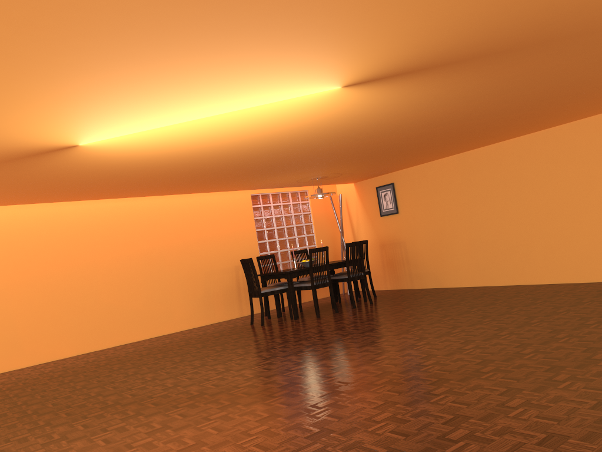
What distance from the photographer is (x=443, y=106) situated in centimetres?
391

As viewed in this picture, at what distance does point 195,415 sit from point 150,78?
1.80m

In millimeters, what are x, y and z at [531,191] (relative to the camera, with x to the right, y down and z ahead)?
(2639, -397, 5969)

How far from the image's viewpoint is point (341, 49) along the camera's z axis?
2.44 metres

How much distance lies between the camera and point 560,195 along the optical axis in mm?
5714

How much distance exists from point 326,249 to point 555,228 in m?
2.57

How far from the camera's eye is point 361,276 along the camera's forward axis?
258 inches

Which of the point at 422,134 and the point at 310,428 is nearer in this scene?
the point at 310,428

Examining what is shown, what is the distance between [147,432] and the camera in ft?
8.91

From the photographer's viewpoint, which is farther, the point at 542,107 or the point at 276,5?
the point at 542,107

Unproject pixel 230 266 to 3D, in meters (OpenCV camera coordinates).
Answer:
(-0.98, 0.57, 7.30)

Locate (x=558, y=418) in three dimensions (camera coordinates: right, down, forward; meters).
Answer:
(1.03, 0.77, 2.09)

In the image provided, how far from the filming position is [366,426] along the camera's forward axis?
2317 millimetres

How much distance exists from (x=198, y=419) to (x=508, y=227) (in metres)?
4.70

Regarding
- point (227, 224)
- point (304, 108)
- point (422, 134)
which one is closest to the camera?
point (304, 108)

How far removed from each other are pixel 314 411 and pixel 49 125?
2.12m

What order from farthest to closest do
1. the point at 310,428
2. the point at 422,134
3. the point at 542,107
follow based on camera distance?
the point at 422,134, the point at 542,107, the point at 310,428

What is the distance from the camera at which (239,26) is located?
203 cm

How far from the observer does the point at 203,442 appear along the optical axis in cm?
244

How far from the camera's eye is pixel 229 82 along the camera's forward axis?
2.66 meters

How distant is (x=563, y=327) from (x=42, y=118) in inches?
140

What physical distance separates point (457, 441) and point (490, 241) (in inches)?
189

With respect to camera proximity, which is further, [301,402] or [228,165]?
[228,165]
